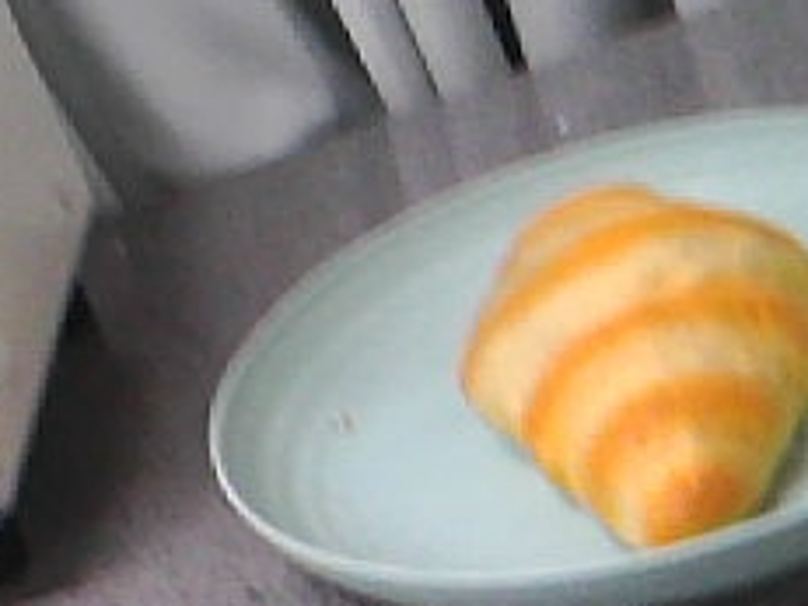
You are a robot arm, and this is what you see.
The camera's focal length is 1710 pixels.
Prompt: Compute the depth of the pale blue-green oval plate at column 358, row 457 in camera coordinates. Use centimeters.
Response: 43.7 centimeters

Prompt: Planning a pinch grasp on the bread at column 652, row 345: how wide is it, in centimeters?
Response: 8.0 centimeters

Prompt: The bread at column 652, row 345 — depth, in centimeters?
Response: 35.9 centimeters

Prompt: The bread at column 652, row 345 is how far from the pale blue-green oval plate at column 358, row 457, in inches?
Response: 3.8 inches

